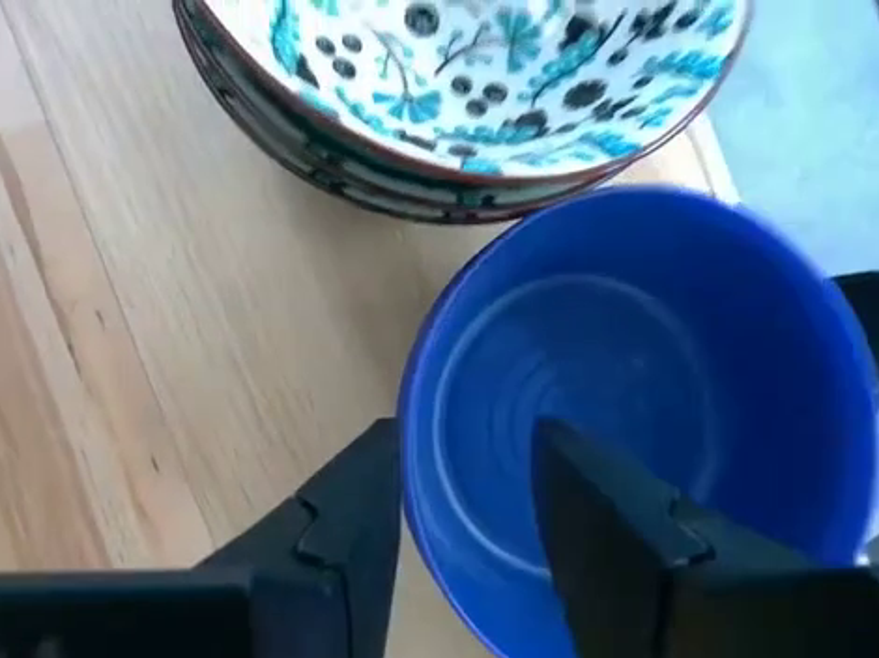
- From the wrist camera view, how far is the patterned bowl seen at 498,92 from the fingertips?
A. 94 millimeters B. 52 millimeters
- A.
